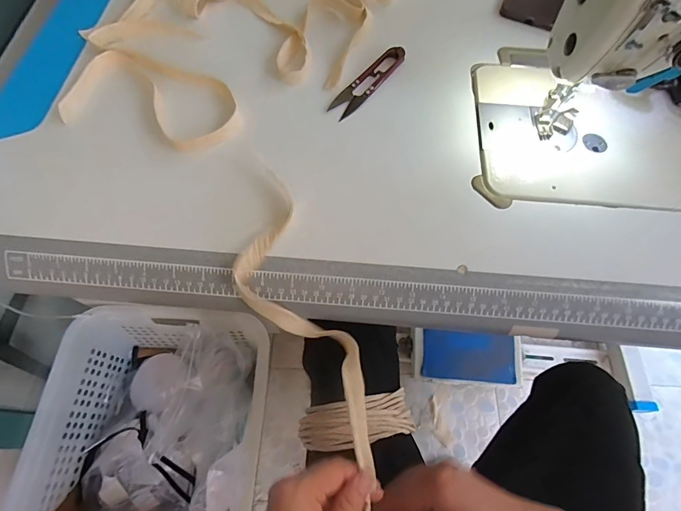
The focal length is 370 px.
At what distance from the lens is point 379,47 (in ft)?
1.380

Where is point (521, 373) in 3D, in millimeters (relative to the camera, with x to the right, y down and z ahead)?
(473, 309, 976)

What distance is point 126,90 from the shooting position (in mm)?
379

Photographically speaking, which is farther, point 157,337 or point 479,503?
point 157,337

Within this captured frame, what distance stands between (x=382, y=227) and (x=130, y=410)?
0.831 metres

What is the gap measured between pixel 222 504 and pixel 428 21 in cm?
82.2

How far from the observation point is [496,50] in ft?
1.425

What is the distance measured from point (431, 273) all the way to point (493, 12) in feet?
1.193

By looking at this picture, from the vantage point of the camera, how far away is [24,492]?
0.654 m

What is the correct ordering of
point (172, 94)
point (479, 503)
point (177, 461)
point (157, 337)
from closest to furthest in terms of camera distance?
point (479, 503) → point (172, 94) → point (177, 461) → point (157, 337)

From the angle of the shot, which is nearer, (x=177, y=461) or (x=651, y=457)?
(x=177, y=461)

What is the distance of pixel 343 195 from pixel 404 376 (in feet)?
2.453

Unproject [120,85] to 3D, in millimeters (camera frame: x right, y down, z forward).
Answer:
(-225, -174, 381)

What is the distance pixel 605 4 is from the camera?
26.1cm

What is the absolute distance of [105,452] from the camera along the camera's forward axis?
0.800 metres

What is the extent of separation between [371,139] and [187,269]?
0.709ft

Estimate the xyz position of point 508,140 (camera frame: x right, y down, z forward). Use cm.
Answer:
(16.9, -11.5, 37.5)

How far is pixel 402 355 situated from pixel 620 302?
0.732 meters

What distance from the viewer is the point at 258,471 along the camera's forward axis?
0.908m

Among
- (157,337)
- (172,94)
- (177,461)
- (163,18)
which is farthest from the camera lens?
(157,337)

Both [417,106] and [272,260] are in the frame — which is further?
[417,106]

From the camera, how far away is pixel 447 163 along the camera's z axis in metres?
0.360

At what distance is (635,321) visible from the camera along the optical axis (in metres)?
0.312
